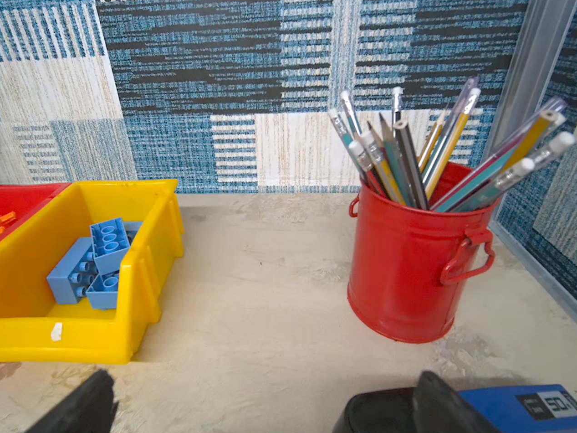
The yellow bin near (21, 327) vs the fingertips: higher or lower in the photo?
In the photo, the yellow bin near (21, 327) appears higher than the fingertips.
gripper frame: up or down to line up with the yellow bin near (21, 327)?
Move the gripper down.
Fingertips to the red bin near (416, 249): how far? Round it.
About 16 cm.
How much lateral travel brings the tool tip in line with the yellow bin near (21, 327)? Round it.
Looks like 18 cm to the left.
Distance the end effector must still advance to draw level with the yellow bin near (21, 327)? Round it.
Around 11 cm forward.
